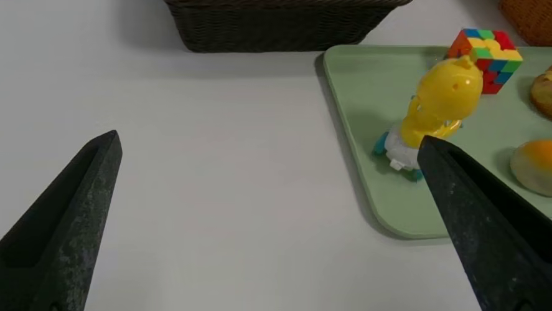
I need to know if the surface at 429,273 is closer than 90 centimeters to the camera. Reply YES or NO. YES.
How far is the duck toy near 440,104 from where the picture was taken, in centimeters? 35.2
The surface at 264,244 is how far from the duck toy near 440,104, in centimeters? 19.1
